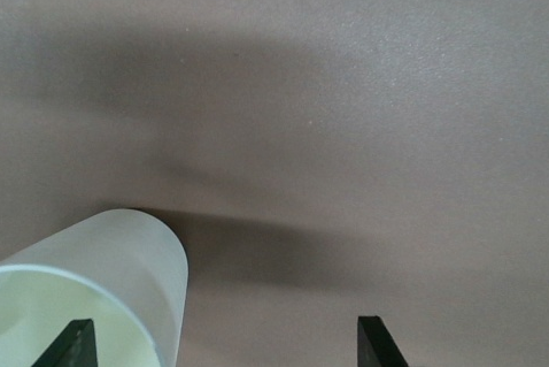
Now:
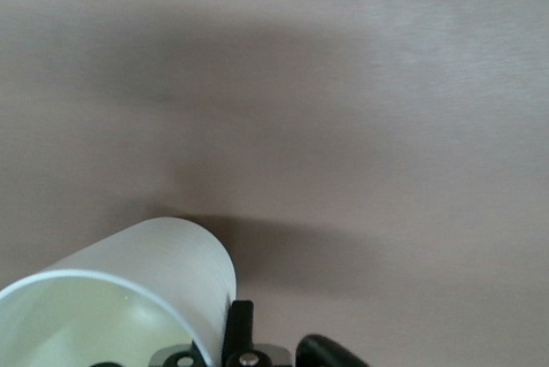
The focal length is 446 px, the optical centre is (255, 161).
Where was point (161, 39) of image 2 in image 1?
[28, 40]
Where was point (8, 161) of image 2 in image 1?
out of view
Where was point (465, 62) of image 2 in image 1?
[308, 51]
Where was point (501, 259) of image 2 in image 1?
[359, 232]
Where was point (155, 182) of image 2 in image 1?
[34, 177]
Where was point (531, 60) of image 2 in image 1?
[366, 47]
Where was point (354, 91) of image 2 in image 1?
[211, 82]
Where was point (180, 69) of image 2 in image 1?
[49, 68]
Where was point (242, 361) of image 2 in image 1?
on the gripper
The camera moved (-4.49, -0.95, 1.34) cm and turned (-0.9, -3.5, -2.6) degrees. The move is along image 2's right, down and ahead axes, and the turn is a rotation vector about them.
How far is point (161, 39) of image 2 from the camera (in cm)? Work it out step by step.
In image 1: (28, 40)
Lens distortion: small
Without the rotation = (28, 40) rotated by (0.9, 3.5, 2.6) degrees = (66, 27)
Disparity in x = 66 - 161 = -95 px
Pixels from centre = 66 - 255 = -189 px
Depth = (focal length * move right - pixels from centre * move ahead) / disparity = (446 * (-4.49) - (-189) * 1.34) / (-95) = (-2002.54 - (-253.26)) / (-95) = -1749.28 / (-95) = 18.4 cm
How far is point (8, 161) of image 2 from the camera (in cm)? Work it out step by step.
In image 1: out of view, so can't triangulate
Depth by eye ≈ 20.3 cm
